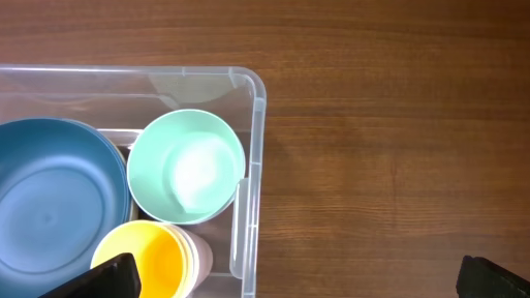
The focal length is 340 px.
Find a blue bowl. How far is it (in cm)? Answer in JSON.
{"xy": [54, 188], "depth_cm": 38.0}
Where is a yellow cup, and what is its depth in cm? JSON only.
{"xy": [141, 237], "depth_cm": 27.4}
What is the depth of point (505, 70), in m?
0.45
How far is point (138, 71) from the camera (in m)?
0.30
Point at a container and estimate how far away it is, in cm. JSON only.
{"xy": [114, 97], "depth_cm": 34.0}
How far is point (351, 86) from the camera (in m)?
0.44
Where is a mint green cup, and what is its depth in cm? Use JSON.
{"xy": [187, 158], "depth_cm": 39.0}
